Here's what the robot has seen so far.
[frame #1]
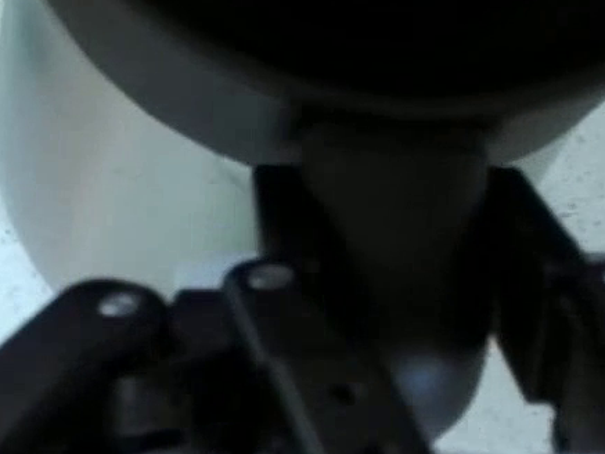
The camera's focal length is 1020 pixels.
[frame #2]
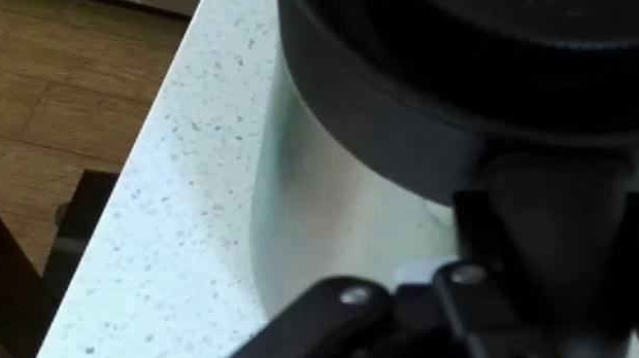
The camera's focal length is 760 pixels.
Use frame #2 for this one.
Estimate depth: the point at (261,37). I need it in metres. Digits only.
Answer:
0.388
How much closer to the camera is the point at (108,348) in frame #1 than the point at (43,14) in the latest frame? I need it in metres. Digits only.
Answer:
1.399
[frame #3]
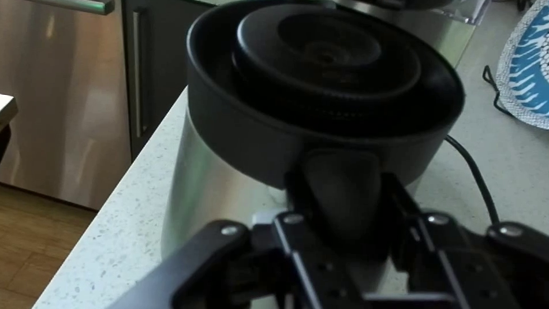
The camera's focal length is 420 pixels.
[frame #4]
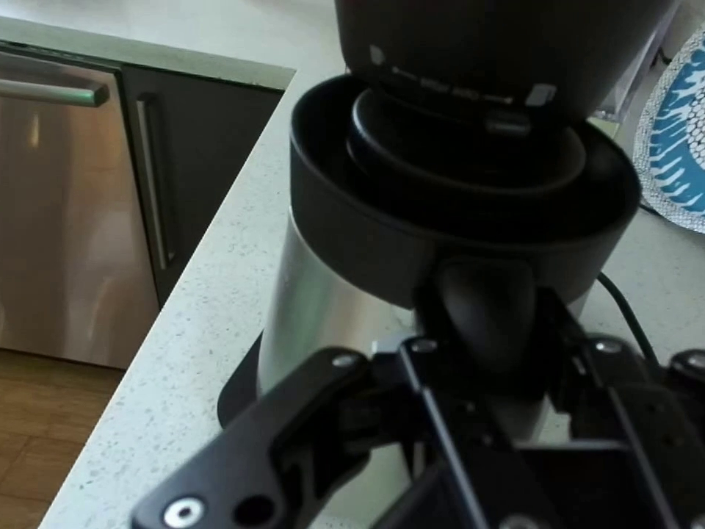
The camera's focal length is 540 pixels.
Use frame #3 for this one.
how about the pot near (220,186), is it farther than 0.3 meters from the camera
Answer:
No
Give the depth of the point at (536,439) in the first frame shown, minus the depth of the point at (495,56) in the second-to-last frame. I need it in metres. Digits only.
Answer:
-0.479
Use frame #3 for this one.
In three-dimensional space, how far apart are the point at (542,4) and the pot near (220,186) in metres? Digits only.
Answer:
0.782
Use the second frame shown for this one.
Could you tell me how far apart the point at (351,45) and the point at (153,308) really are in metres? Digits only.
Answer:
0.195
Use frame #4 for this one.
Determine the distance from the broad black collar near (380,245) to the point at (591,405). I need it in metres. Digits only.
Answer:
0.068
